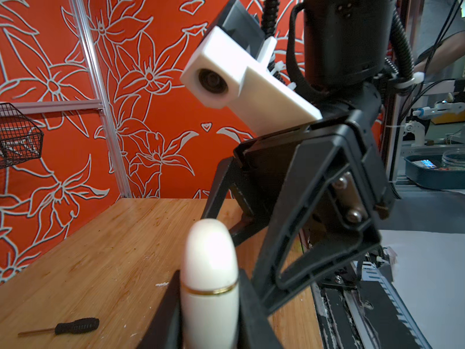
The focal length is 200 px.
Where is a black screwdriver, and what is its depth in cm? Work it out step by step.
Pixel: (86, 325)
Endpoints: (18, 336), (99, 323)
Size in pixels = √((99 - 18)² + (336 - 323)²) = 82 px
True size ≈ 15.4 cm
Distance from the camera = focal length × true size / size in pixels = 200 × 15.4 / 82 = 37.6 cm
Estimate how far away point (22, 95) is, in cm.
56.4
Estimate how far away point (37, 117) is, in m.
0.603
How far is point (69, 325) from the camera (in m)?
0.351
